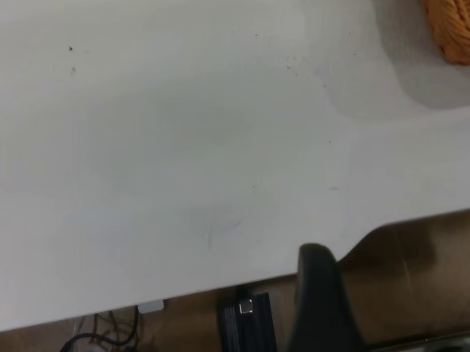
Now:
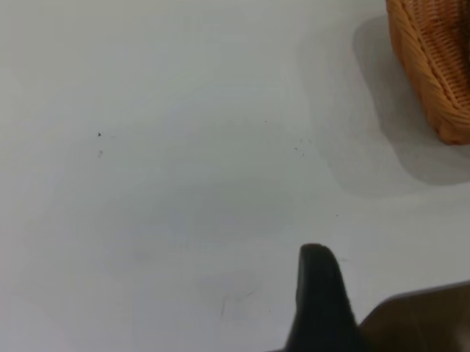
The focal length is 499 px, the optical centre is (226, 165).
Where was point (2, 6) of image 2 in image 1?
out of view
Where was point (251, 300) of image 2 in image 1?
[240, 231]
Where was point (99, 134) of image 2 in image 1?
[69, 48]
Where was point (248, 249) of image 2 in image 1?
[237, 178]
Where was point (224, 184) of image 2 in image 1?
[211, 108]
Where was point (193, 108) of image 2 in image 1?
[175, 19]
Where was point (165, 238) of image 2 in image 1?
[149, 166]
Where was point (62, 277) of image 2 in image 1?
[42, 207]
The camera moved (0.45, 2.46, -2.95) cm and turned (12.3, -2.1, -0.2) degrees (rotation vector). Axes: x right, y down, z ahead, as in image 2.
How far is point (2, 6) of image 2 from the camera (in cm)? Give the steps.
Same point in image 1: out of view, so can't triangulate
Estimated depth ≈ 57.6 cm
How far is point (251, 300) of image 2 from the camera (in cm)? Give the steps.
Same point in image 1: (240, 231)
Lens distortion: small
Corrected for the turn = (240, 231) rotated by (-12.3, 2.1, 0.2) degrees = (259, 345)
Parallax in y = 345 - 300 = 45 px
Pixels from centre = 345 - 165 = 180 px
Depth = (focal length · move down - pixels from centre · move ahead) / parallax = (499 · 2.46 - 180 · (-2.95)) / 45 = (1227.54 - (-531)) / 45 = 1758.54 / 45 = 39.1 cm
